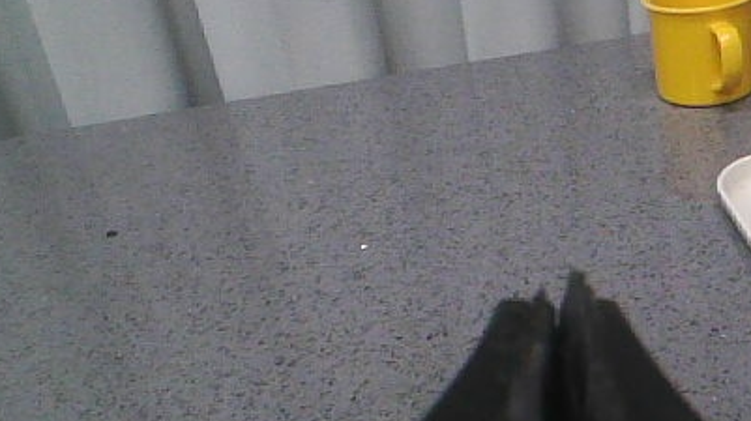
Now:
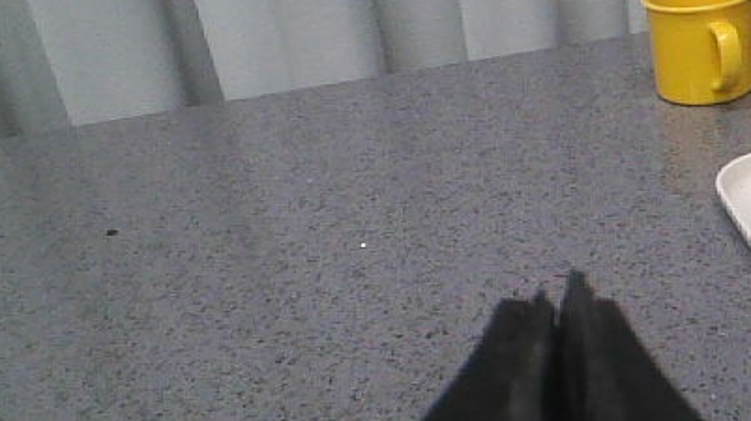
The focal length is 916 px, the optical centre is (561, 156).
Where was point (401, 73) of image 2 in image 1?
[402, 74]
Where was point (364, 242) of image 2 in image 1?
[364, 243]
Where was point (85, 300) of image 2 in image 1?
[84, 301]
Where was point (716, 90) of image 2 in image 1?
[717, 91]
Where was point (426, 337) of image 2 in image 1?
[426, 339]
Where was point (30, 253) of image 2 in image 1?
[30, 254]
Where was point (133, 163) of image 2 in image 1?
[134, 164]
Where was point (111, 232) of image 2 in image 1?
[111, 234]
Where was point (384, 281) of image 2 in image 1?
[385, 282]
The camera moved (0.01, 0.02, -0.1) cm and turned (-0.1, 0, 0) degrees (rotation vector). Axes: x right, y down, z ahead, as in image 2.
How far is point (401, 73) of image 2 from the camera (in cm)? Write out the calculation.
Match in image 1: (402, 74)
Lens distortion: small
Corrected for the turn = (402, 74) rotated by (0.1, 0, 0) degrees = (402, 72)
Disparity in x = 402 - 401 = 1 px, too small to triangulate
Depth by eye: about 75.5 cm
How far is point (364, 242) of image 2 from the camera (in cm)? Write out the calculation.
Match in image 1: (364, 243)
Lens distortion: small
Corrected for the turn = (364, 243) rotated by (0.1, 0, 0) degrees = (364, 241)
Disparity in y = 241 - 242 = -1 px, too small to triangulate
Depth by eye: about 48.9 cm
